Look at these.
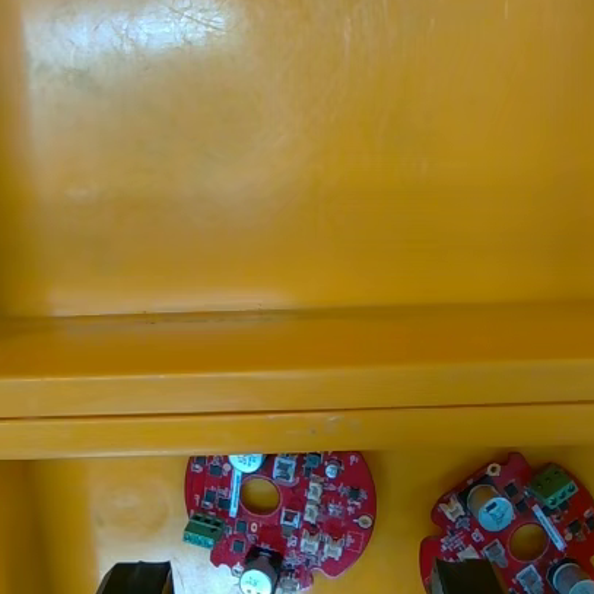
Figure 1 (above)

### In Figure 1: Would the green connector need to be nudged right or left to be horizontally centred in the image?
Left.

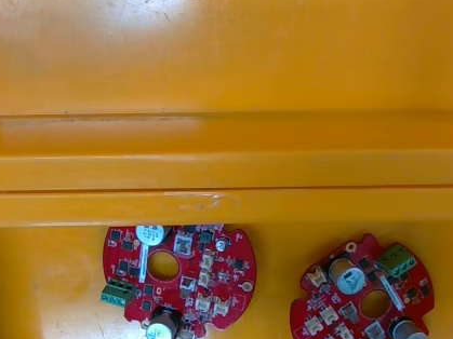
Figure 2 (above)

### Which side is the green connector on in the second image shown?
Right.

